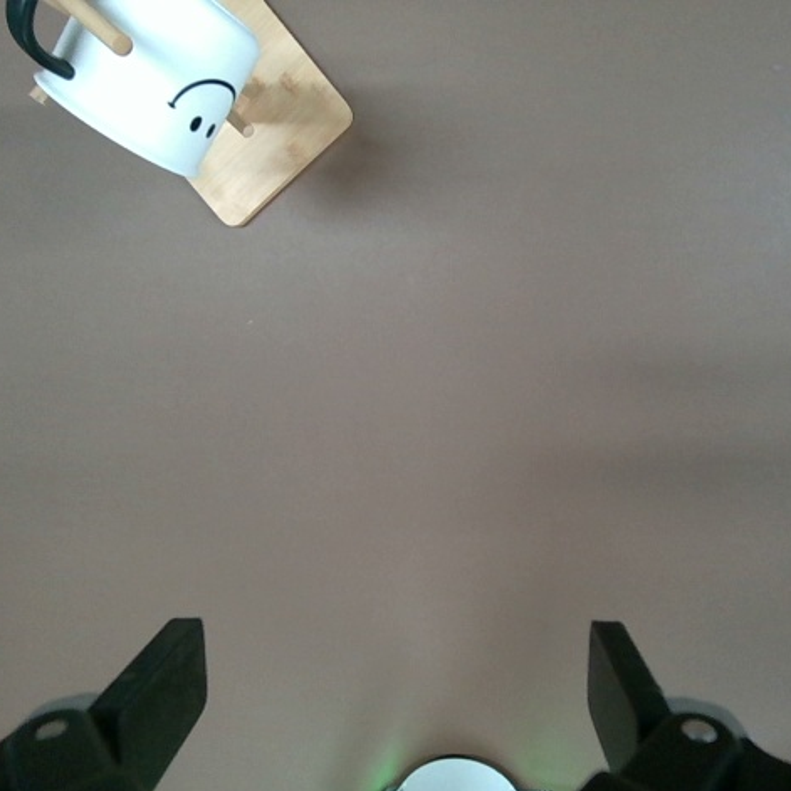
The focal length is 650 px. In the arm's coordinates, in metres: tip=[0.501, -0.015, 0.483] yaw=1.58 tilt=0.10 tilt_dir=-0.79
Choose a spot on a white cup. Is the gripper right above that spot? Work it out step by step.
White cup: at (158, 99)
Spot straight below the gripper: (465, 394)
Offset right in the image ≈ -0.150 m
Offset up in the image ≈ 0.197 m
Image right, in the arm's axes = (cos(yaw), sin(yaw)) = (cos(1.58), sin(1.58)) = (-0.009, 1.000)
Image up, in the arm's axes = (-sin(yaw), cos(yaw)) = (-1.000, -0.009)
Move = offset right × image right + offset up × image up = -0.150 × (-0.009, 1.000) + 0.197 × (-1.000, -0.009) = (-0.196, -0.152) m
New position = tip + move = (0.501, -0.015) + (-0.196, -0.152) = (0.305, -0.167) m
Distance to move = √((-0.196)² + (-0.152)²) = 0.248 m
Lined up (within 0.02 m)? 0.248 ≥ 0.02, so no
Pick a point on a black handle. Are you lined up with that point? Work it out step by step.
Black handle: at (24, 34)
Spot straight below the gripper: (465, 394)
Offset right in the image ≈ -0.199 m
Offset up in the image ≈ 0.220 m
Image right, in the arm's axes = (cos(yaw), sin(yaw)) = (cos(1.58), sin(1.58)) = (-0.009, 1.000)
Image up, in the arm's axes = (-sin(yaw), cos(yaw)) = (-1.000, -0.009)
Move = offset right × image right + offset up × image up = -0.199 × (-0.009, 1.000) + 0.220 × (-1.000, -0.009) = (-0.218, -0.201) m
New position = tip + move = (0.501, -0.015) + (-0.218, -0.201) = (0.283, -0.216) m
Distance to move = √((-0.218)² + (-0.201)²) = 0.297 m
Lined up (within 0.02 m)? 0.297 ≥ 0.02, so no
